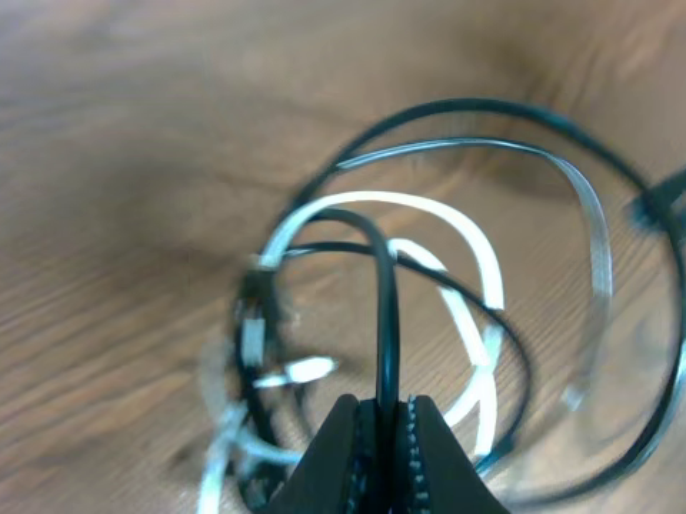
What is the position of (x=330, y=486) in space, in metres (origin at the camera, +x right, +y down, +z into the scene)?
(-0.001, 0.030, 0.061)

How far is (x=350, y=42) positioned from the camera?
40.5 centimetres

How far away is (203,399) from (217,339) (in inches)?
1.48

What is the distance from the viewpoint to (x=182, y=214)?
12.95 inches

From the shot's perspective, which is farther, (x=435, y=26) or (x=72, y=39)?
(x=435, y=26)

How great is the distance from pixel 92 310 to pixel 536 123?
15.40 inches

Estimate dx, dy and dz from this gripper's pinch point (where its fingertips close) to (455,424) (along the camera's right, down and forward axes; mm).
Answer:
(71, 84, 224)

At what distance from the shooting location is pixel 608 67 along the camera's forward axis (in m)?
0.467

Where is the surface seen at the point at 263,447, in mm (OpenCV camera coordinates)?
(-48, 118, 293)

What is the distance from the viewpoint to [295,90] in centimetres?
37.9

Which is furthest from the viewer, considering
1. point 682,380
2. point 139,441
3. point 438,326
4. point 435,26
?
point 435,26

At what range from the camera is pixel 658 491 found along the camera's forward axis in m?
0.331

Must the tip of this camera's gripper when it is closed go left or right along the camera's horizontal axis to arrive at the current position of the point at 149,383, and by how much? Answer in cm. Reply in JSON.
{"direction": "left", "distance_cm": 12.5}

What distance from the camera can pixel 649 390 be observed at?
358mm

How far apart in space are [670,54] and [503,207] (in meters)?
0.328

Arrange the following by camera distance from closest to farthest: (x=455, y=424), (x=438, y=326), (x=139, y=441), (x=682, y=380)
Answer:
1. (x=139, y=441)
2. (x=455, y=424)
3. (x=438, y=326)
4. (x=682, y=380)

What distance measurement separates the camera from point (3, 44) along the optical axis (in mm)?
342

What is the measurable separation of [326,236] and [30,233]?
186 millimetres

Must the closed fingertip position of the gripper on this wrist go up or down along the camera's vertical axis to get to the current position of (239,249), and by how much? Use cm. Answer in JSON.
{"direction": "up", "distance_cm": 3.9}

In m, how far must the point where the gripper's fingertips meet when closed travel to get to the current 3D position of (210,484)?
0.229

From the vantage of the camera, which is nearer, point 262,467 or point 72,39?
point 262,467

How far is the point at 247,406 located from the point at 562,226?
294mm

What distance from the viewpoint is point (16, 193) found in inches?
12.32

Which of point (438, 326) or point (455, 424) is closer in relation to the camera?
point (455, 424)

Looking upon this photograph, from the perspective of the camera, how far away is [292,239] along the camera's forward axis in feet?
1.112

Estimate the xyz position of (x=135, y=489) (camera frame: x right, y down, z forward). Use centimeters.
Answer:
(-11.7, 13.2, 27.4)

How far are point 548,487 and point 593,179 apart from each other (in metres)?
0.273
